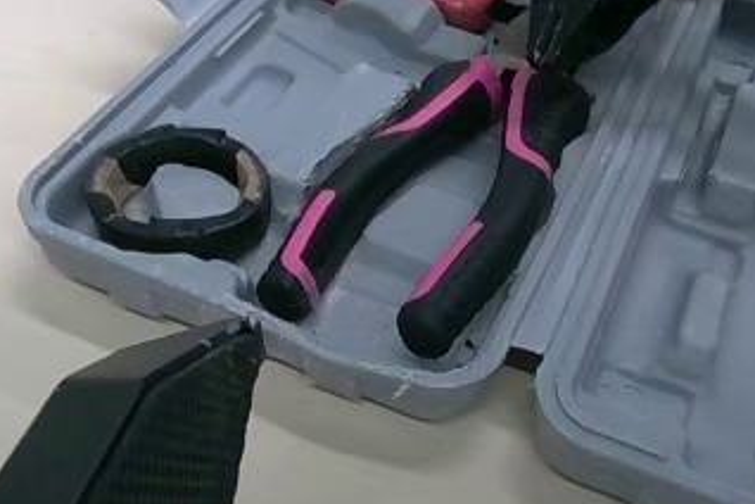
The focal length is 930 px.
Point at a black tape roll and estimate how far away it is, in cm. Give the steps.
Position in the image: (212, 238)
Opposite edges: (86, 184), (268, 197)
Apparent size = √((268 - 86)² + (197 - 184)²) = 182 px
Real size ≈ 4.4 cm
Depth = focal length × real size / apparent size = 930 × 4.4 / 182 = 22.5 cm
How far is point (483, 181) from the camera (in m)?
0.254
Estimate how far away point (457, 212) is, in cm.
24.6
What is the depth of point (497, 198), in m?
0.228
